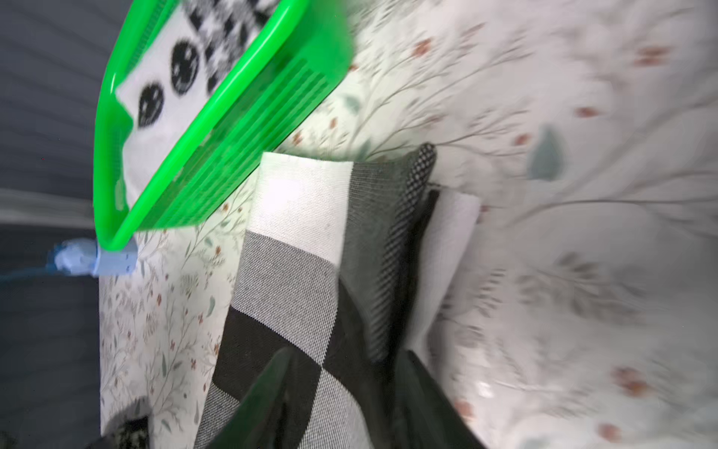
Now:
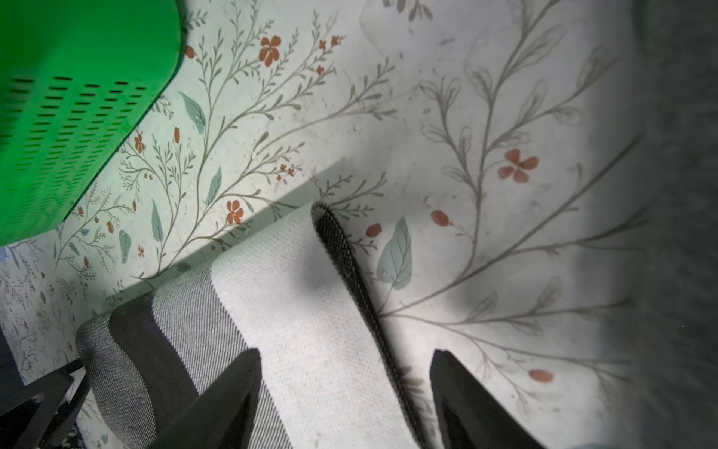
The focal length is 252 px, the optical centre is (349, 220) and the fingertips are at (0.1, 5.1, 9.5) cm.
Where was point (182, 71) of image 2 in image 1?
[345, 80]
